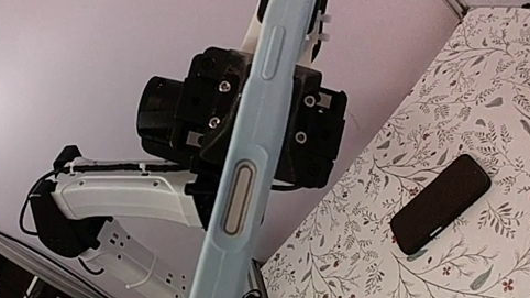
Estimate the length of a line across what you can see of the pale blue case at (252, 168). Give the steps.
True size ≈ 1.2 cm
Opposite edges: (225, 162), (273, 174)
Apparent size = sqrt((273 - 225)^2 + (174 - 162)^2) = 49 px
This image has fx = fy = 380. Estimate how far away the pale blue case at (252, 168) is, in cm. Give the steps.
Depth = focal length * true size / apparent size = 380 * 1.2 / 49 = 9.3 cm
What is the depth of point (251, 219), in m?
0.090
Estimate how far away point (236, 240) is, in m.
0.089
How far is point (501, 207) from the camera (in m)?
0.344
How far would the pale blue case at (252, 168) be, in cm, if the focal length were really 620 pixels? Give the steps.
Depth = focal length * true size / apparent size = 620 * 1.2 / 49 = 15.2 cm
